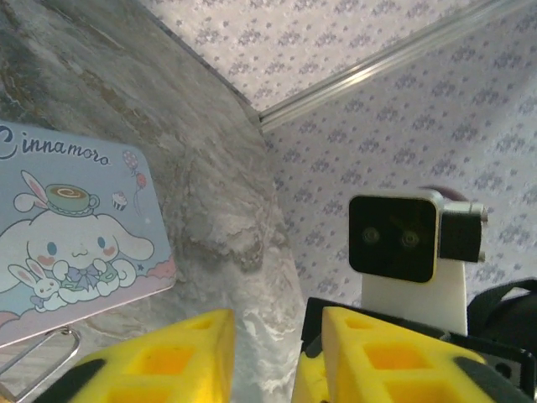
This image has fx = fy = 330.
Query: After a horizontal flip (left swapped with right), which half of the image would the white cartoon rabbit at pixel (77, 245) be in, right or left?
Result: right
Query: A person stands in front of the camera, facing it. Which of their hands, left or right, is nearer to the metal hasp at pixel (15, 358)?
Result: right
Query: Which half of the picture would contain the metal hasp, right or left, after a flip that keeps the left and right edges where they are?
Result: left
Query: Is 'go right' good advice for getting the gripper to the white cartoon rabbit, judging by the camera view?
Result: no
